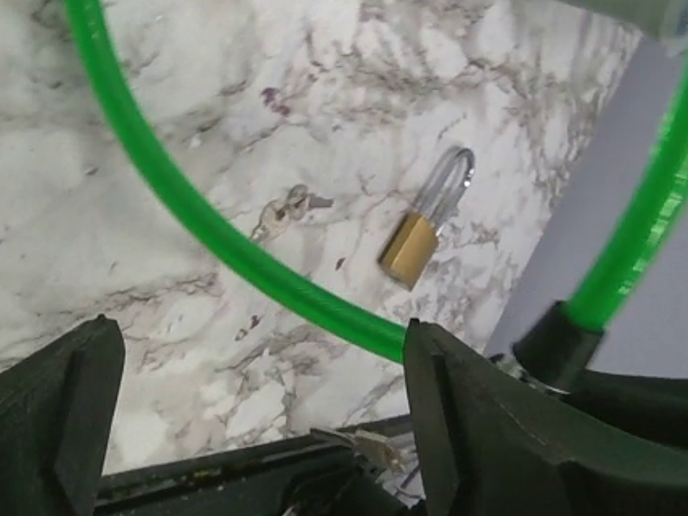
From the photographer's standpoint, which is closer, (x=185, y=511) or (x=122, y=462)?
(x=122, y=462)

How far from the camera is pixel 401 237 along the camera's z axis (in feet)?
1.51

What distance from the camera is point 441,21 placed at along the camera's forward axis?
39.0 centimetres

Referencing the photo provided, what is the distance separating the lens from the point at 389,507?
0.56 meters

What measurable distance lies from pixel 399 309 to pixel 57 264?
1.127 feet

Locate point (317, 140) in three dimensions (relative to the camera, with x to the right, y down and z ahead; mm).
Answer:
(-15, -63, 339)

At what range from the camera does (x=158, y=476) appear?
36.0 cm

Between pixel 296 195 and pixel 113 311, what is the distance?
0.12 meters

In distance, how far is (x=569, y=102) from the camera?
66.8cm

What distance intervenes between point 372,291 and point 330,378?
0.244ft

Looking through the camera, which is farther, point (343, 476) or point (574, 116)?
point (574, 116)

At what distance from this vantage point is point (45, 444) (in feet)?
0.32

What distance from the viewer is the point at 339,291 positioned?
0.43m

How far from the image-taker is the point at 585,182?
81.9 cm

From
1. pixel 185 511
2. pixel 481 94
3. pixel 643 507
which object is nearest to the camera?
pixel 643 507

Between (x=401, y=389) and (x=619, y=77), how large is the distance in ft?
1.56

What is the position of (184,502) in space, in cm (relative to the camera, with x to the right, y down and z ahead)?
(-10.1, 15.4, 39.2)

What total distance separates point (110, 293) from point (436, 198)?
279mm

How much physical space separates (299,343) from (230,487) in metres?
0.11

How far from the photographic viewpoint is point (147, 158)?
0.19m

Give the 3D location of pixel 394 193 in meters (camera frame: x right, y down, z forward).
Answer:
(0.034, -0.044, 0.439)

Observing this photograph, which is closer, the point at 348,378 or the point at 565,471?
the point at 565,471

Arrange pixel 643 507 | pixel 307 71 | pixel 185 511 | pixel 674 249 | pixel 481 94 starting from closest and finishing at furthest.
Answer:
1. pixel 643 507
2. pixel 307 71
3. pixel 185 511
4. pixel 481 94
5. pixel 674 249
